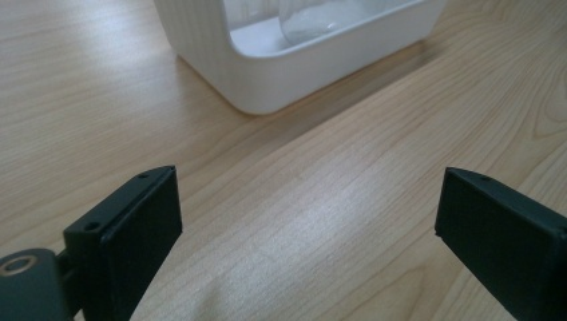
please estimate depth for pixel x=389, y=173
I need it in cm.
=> 17.4 cm
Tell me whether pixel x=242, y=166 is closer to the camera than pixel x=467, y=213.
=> no
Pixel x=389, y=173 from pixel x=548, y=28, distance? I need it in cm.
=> 30.1 cm
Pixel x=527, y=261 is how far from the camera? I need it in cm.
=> 6.4 cm
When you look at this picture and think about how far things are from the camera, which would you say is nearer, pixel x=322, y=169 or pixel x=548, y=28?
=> pixel x=322, y=169
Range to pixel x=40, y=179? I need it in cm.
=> 16.2 cm
